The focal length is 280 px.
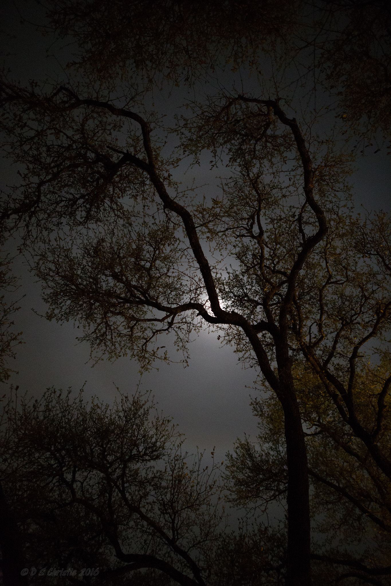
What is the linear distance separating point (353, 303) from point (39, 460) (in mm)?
10852

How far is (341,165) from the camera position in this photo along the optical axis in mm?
7484

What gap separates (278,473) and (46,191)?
1038 centimetres

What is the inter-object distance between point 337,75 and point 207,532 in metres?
11.3

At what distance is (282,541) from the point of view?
9.41m

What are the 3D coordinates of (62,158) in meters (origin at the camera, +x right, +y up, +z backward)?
(-2.88, 2.91, -6.16)

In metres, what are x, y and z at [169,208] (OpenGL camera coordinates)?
(-0.62, 1.98, -6.68)

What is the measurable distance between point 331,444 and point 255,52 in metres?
14.0

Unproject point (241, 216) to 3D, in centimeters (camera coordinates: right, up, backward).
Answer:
(137, 226, -840)

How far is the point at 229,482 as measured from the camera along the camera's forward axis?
10680 mm

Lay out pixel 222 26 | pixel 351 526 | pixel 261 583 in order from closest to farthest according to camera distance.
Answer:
1. pixel 222 26
2. pixel 261 583
3. pixel 351 526

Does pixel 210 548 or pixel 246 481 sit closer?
pixel 210 548

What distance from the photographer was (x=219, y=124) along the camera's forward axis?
21.1ft

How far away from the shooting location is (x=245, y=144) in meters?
7.01

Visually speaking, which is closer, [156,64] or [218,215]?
[156,64]

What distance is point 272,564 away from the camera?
776cm

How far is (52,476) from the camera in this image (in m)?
7.54

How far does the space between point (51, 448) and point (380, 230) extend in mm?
11741

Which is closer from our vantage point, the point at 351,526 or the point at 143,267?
the point at 143,267

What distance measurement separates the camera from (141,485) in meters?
8.87

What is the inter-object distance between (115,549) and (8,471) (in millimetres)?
3376

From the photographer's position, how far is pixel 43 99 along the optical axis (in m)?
5.20

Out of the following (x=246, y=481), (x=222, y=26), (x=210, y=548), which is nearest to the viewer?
(x=222, y=26)
